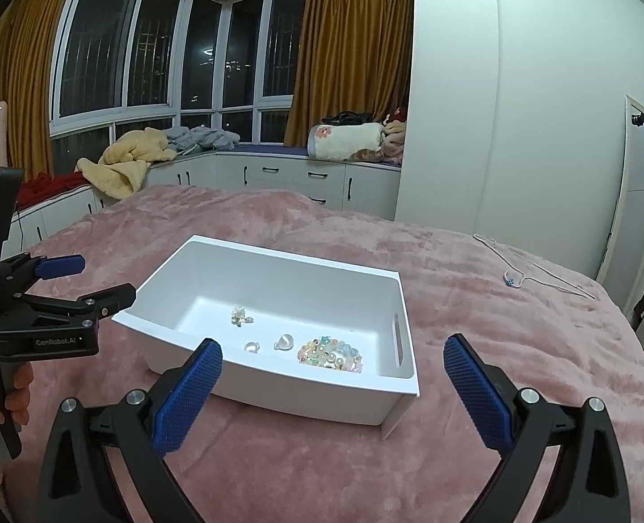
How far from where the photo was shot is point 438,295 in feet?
1.474

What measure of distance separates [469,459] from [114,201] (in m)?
1.747

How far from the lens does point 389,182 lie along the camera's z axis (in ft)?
4.880

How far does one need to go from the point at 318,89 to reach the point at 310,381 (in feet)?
6.975

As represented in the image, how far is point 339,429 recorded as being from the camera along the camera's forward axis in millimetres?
248

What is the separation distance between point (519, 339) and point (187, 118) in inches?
112.75

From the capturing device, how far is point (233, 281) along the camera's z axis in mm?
370

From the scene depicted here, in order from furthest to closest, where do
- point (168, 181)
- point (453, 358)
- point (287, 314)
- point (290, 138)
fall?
point (290, 138), point (168, 181), point (287, 314), point (453, 358)

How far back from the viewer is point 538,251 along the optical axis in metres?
1.043

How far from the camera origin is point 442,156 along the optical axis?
41.23 inches

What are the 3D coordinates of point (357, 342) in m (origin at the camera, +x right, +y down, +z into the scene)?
(0.048, 0.112, 0.367)

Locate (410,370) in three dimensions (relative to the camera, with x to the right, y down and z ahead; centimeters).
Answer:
(7.7, 9.6, 21.9)

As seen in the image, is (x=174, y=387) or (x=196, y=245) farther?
(x=196, y=245)

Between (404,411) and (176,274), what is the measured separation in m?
0.307

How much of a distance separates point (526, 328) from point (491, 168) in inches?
35.99

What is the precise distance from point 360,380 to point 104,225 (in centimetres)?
89.5

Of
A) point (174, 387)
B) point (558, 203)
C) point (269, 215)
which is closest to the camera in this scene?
point (174, 387)

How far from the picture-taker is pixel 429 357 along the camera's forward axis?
1.096ft

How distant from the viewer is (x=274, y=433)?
237mm

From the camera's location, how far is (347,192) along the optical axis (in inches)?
64.02

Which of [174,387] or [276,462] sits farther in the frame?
[276,462]

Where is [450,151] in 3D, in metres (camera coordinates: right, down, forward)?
(0.547, -0.475, 1.022)
